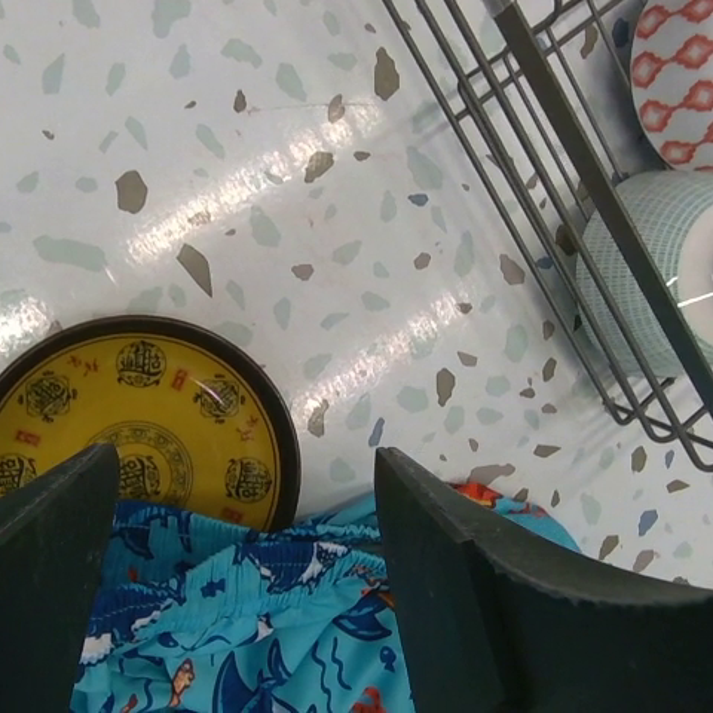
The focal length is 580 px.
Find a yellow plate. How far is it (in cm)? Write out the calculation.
Position in the image: (199, 427)
Endpoints: (126, 497), (136, 317)
Size in pixels = sqrt((136 - 126)^2 + (497 - 317)^2) = 180 px
Actual size ≈ 8.6 cm
Depth = focal length * actual size / size in pixels = 580 * 8.6 / 180 = 27.7 cm
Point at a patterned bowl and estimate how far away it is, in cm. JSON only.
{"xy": [688, 40], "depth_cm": 27.6}
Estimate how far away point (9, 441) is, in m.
0.254
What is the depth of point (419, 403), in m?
0.313
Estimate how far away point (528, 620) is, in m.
0.062
